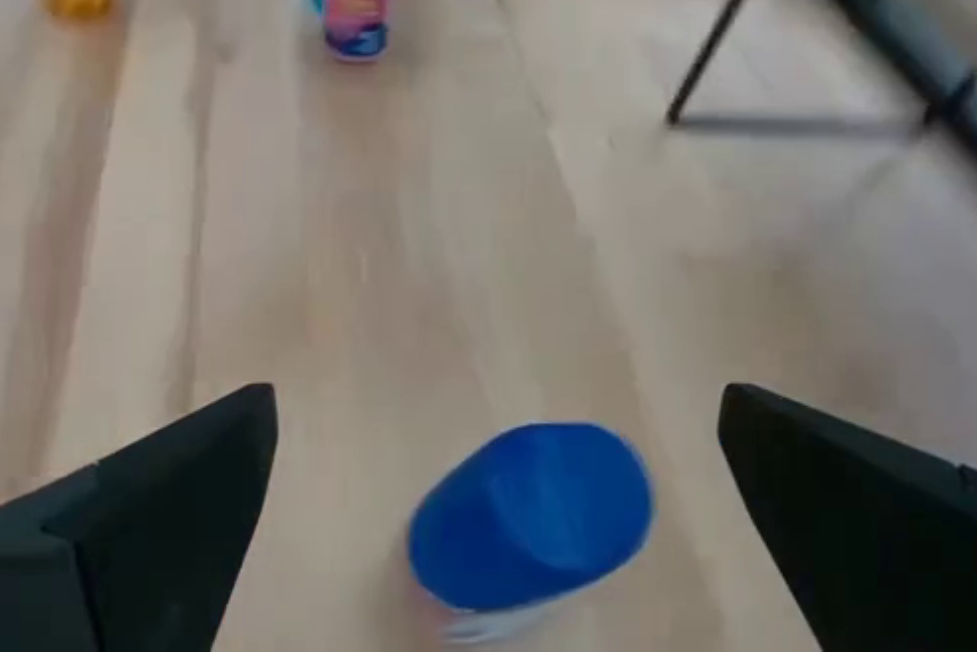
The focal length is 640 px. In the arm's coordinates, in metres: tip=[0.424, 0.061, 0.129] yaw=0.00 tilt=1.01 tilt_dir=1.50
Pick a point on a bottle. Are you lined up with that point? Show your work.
Bottle: at (533, 515)
Going straight down, the gripper lands at: (428, 580)
Offset right in the image ≈ 0.018 m
Offset up in the image ≈ -0.002 m
Image right, in the arm's axes = (cos(yaw), sin(yaw)) = (cos(0.00), sin(0.00)) = (1.000, 0.000)
Image up, in the arm's axes = (-sin(yaw), cos(yaw)) = (0.000, 1.000)
Move = offset right × image right + offset up × image up = 0.018 × (1.000, 0.000) + (-0.002) × (0.000, 1.000) = (0.018, -0.002) m
Goal = tip + move = (0.424, 0.061) + (0.018, -0.002) = (0.442, 0.059) m
Distance to move = √(0.018² + (-0.002)²) = 0.018 m
Lined up (within 0.02 m)? 0.018 < 0.02, so yes
